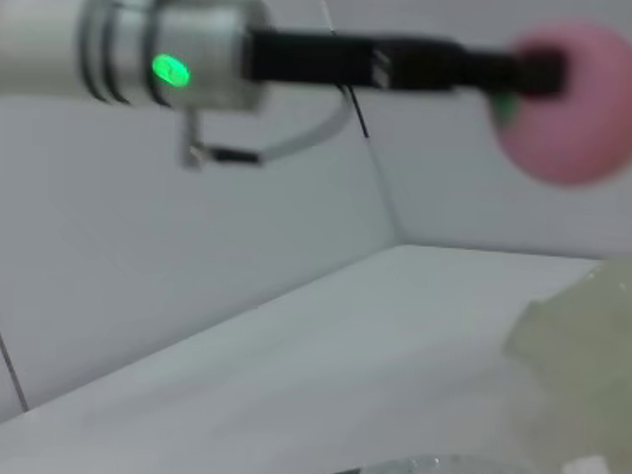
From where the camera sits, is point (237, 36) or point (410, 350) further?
point (410, 350)

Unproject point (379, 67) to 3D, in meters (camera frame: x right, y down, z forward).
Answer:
(0.030, -0.079, 0.478)

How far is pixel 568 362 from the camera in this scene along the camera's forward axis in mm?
550

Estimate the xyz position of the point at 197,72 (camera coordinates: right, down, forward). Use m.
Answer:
(-0.057, -0.080, 0.494)

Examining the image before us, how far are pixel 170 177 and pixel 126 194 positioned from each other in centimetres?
4.6

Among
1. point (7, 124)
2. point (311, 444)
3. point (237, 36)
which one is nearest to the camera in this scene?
point (237, 36)

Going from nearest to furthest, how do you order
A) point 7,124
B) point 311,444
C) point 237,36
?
point 237,36 → point 311,444 → point 7,124

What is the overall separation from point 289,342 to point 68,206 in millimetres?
242

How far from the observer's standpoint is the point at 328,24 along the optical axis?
101.6cm

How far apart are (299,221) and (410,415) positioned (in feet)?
1.35

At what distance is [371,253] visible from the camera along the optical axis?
3.497ft

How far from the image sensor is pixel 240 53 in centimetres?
48.6

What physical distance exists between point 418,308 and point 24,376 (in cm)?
36.0

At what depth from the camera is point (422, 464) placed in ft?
1.42

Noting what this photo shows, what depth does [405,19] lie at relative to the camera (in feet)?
2.98

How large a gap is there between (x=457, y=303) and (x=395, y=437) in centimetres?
22.9

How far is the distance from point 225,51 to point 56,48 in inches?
3.50

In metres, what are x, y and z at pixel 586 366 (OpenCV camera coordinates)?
(0.142, 0.067, 0.557)

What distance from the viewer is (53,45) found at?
50.7 centimetres

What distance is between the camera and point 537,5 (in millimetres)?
760

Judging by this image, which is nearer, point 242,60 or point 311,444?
point 242,60

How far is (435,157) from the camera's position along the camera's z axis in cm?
96.2

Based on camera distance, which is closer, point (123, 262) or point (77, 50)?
point (77, 50)
